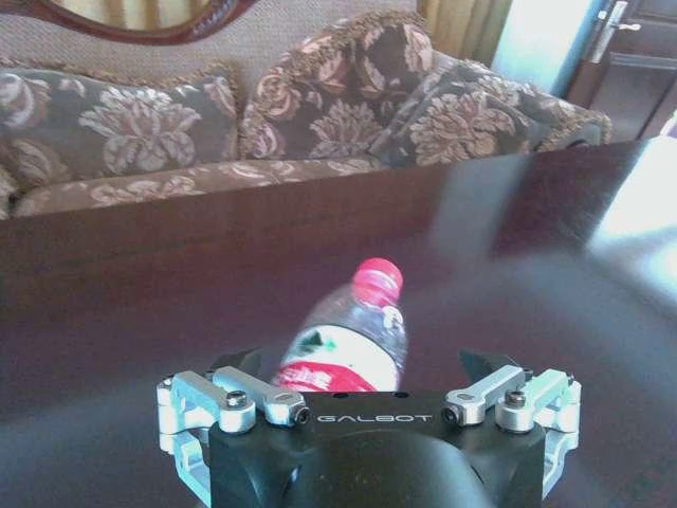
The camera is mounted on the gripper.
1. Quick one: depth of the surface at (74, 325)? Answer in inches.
Relative to the camera, the surface at (74, 325) sits at a depth of 10.4 in.
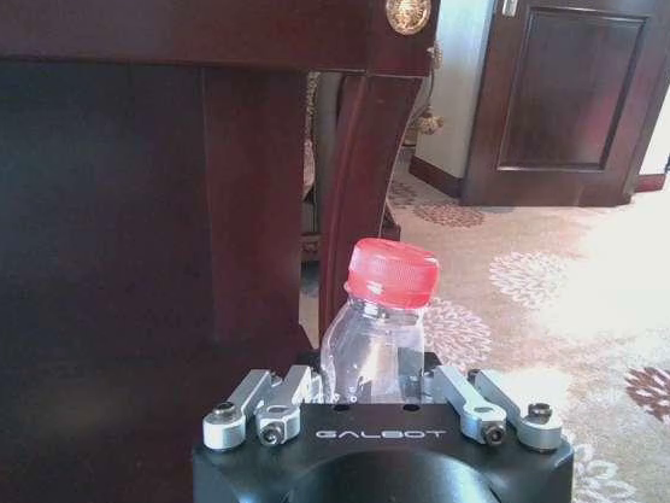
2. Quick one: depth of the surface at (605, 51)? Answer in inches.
Relative to the camera, the surface at (605, 51) sits at a depth of 66.4 in.
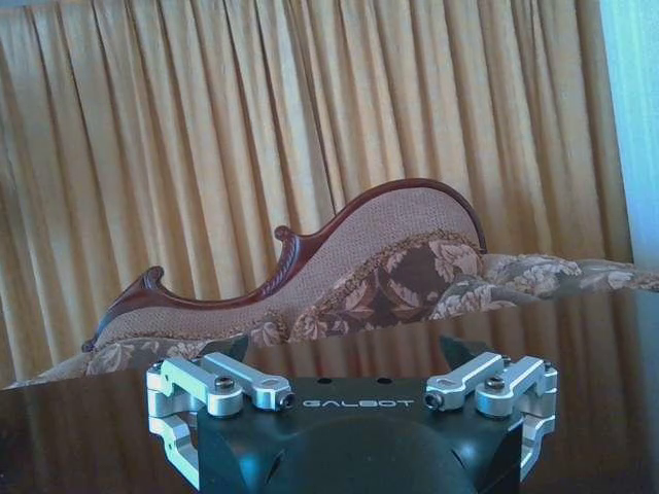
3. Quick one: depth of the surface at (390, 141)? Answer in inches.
Relative to the camera, the surface at (390, 141) sits at a depth of 84.6 in.
